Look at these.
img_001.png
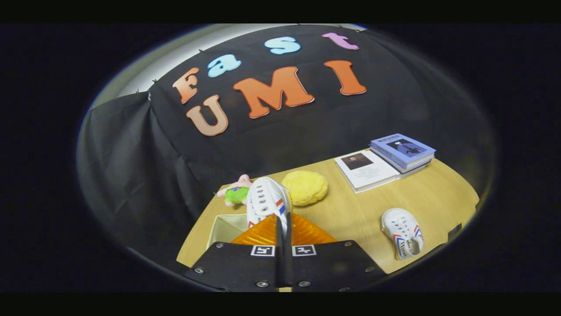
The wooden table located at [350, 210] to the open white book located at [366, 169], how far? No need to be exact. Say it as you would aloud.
Twenty-two centimetres.
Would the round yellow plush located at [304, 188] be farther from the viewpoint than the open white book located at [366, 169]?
No.
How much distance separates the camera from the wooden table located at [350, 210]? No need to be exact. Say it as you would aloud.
Thirty-eight centimetres.
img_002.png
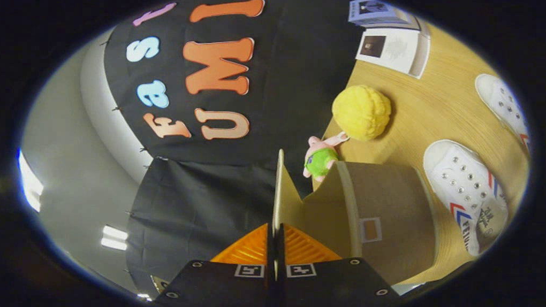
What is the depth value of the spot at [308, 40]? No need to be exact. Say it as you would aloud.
Fifty-eight centimetres.
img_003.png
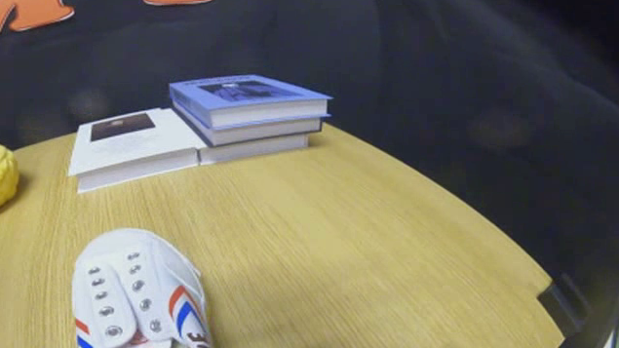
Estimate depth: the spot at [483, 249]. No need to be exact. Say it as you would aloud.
Twenty-nine centimetres.
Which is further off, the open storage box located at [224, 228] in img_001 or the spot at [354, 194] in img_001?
The spot at [354, 194] in img_001.
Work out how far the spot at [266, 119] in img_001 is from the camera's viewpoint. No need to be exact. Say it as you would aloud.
Eighty-two centimetres.
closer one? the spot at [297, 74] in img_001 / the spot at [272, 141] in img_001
The spot at [297, 74] in img_001.
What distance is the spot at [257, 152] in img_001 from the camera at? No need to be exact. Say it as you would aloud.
Ninety-four centimetres.
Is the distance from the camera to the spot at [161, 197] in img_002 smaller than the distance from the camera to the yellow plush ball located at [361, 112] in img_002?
No.
